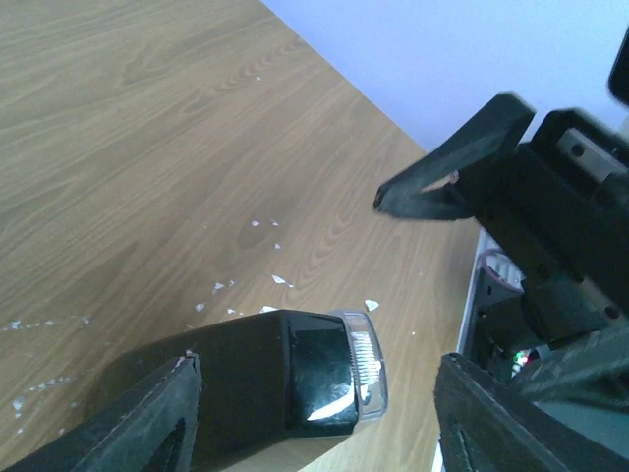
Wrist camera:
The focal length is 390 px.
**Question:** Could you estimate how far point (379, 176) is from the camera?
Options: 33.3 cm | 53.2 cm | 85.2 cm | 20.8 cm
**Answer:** 53.2 cm

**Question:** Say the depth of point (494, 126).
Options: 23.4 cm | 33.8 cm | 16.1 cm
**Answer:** 16.1 cm

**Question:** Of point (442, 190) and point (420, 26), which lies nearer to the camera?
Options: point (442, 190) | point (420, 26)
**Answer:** point (442, 190)

